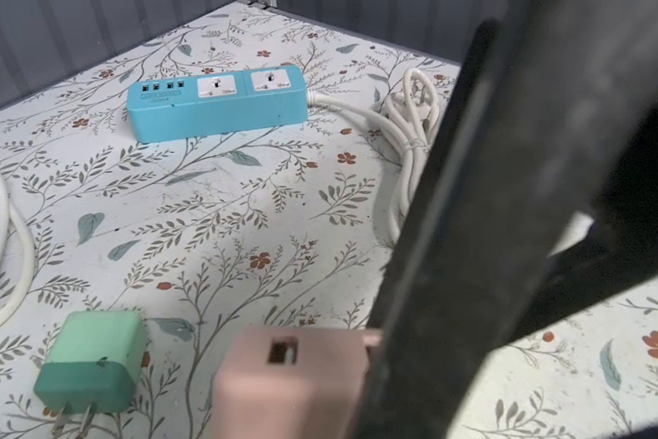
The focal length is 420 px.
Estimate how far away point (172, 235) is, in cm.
30.7
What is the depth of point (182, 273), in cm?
28.4
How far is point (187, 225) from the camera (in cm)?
31.3
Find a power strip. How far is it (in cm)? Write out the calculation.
Position in the image: (233, 101)
Edge pixels: (129, 114), (306, 91)
Apparent size = √((306 − 129)² + (114 − 91)²) = 178 px
True size ≈ 15.6 cm
Distance = focal length × true size ÷ apparent size = 420 × 15.6 ÷ 178 = 36.8 cm
